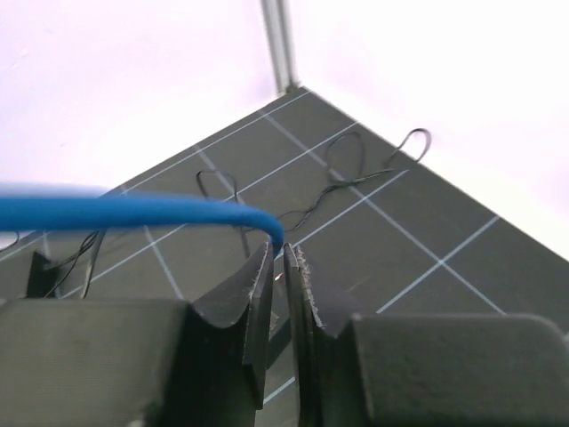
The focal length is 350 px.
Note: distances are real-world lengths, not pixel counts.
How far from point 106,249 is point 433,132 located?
1.267ft

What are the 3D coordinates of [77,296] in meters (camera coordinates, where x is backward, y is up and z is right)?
(-0.357, -0.087, -0.216)

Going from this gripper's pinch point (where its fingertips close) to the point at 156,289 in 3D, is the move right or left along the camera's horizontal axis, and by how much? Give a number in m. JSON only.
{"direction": "left", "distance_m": 0.128}

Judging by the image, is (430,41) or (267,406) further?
(430,41)

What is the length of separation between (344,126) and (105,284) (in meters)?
0.341

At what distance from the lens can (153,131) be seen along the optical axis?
1.609 feet

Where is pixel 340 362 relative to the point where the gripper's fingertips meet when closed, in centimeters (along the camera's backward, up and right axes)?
(10.3, -0.2, 1.0)

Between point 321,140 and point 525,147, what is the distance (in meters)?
0.224

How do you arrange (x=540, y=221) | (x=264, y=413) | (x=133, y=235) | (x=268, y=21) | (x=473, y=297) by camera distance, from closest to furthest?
(x=264, y=413) → (x=473, y=297) → (x=540, y=221) → (x=133, y=235) → (x=268, y=21)

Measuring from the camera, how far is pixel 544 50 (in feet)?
0.813

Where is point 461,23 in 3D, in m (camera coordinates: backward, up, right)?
(-0.287, 0.158, 0.147)

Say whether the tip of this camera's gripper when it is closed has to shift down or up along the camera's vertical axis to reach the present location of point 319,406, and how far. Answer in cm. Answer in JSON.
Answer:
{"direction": "down", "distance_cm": 1.9}

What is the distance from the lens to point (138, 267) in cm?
37.0

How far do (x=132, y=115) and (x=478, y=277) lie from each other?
44.7 cm

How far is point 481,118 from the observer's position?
1.044 ft

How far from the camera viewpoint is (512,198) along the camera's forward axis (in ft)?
1.106

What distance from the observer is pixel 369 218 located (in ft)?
1.193

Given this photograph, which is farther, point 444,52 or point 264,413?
point 444,52

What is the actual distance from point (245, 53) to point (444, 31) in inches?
11.33

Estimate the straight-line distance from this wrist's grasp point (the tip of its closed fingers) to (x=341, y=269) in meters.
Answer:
0.195

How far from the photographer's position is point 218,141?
48.0cm

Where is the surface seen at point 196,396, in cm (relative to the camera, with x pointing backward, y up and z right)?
(-4.7, -2.5, -1.2)

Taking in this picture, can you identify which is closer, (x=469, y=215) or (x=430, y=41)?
(x=430, y=41)

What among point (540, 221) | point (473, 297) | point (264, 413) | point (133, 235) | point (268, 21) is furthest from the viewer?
point (268, 21)

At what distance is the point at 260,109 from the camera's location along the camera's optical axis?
1.680 ft

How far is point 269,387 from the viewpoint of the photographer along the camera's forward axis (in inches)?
10.95

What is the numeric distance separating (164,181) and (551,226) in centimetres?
42.3
